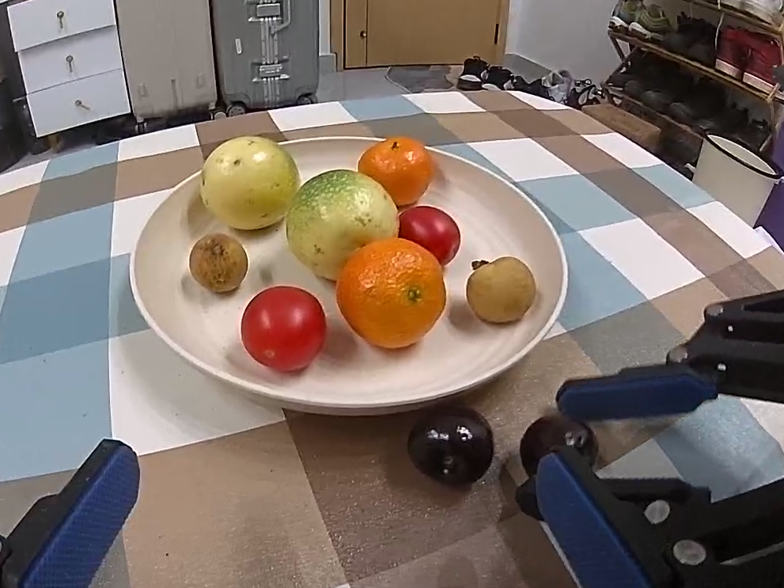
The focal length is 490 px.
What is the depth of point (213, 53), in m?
1.777
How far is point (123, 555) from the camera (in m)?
0.132
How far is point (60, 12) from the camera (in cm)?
142.1
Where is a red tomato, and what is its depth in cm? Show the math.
Location: (285, 321)
Opposite edges: (243, 314), (324, 341)
Span in pixels = sqrt((324 - 243)^2 + (341 - 314)^2) = 85 px
Actual span ≈ 3.1 cm
Depth = focal length * actual span / span in pixels = 490 * 3.1 / 85 = 17.9 cm
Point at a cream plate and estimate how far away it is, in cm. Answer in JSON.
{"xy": [359, 378], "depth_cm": 18.8}
